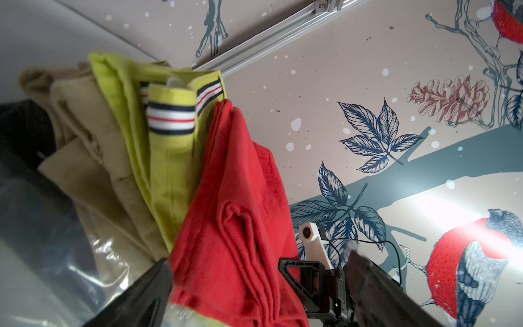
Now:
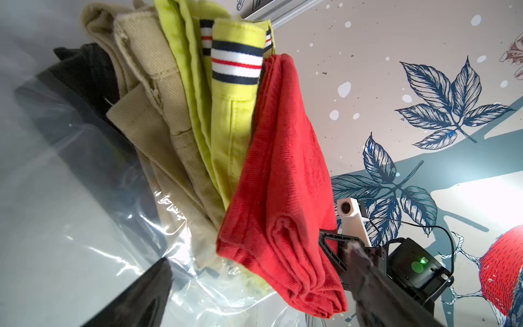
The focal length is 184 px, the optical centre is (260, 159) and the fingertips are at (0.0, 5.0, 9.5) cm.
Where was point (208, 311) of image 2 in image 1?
out of view
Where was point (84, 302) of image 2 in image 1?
out of view
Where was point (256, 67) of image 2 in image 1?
[188, 120]
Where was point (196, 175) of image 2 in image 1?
[140, 218]
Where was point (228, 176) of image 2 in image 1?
[170, 218]
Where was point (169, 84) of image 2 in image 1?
[108, 136]
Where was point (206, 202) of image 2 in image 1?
[152, 245]
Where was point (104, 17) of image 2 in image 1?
[44, 77]
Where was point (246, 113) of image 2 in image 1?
[183, 160]
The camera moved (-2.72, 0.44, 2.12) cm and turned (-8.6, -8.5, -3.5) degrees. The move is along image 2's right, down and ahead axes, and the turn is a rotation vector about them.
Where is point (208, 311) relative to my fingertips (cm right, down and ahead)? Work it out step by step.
In image 1: out of view, so can't triangulate
Depth ≈ 21.0 cm
Right of the camera ≈ -5.9 cm
Down from the camera ≈ 16.2 cm
Offset = (right, down, depth) - fingertips = (-5.9, 16.2, 21.0) - (0.0, 5.0, 9.5) = (-5.9, 11.2, 11.5) cm
Would closing now pinch that exact spot? no
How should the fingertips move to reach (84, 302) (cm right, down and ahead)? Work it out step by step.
In image 1: out of view, so can't triangulate
Depth ≈ 12.2 cm
Right of the camera ≈ -11.8 cm
Down from the camera ≈ 8.9 cm
Offset = (right, down, depth) - fingertips = (-11.8, 8.9, 12.2) - (0.0, 5.0, 9.5) = (-11.8, 3.9, 2.7) cm
Would closing now pinch that exact spot? no
